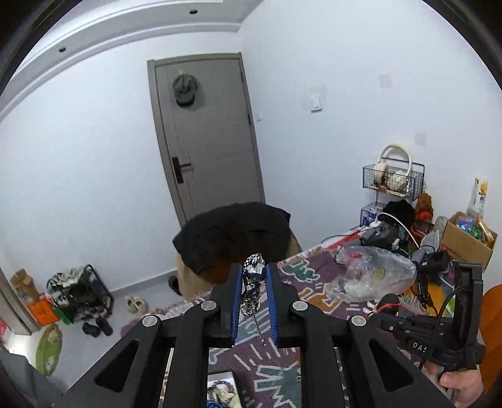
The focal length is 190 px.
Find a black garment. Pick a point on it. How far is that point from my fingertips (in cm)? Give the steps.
Where the fingertips would meet: at (252, 268), depth ≈ 13.1 cm
Black garment: at (236, 231), depth ≈ 78.2 cm
Ahead = object depth - fingertip depth = 78.2 - 13.1 = 65.1 cm
Right of the fingertips ≈ -6.7 cm
Down from the fingertips ≈ 2.0 cm
Total distance = √(ahead² + right² + down²) = √(65.1² + (-6.7)² + 2.0²) = 65.5 cm
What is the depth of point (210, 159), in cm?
164.6
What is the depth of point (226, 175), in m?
1.768
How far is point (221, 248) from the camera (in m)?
0.738
